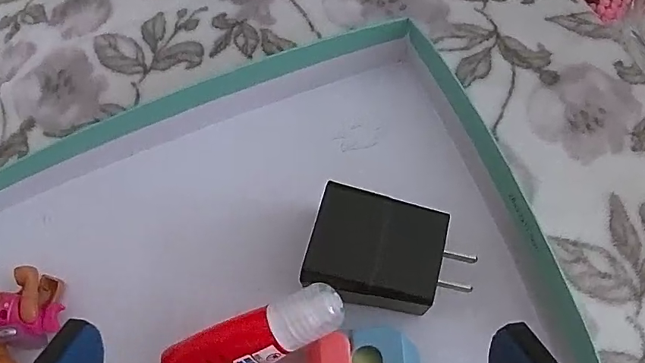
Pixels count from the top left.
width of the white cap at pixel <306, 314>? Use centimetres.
The white cap at pixel <306, 314>: about 1.8 centimetres.
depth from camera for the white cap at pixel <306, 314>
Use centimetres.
It's about 16.0 centimetres away.
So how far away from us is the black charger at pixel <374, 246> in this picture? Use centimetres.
Somewhere near 17.2 centimetres.
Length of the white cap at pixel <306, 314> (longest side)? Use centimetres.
Maybe 2.7 centimetres.
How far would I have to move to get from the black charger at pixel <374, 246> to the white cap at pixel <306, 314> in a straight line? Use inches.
approx 1.4 inches
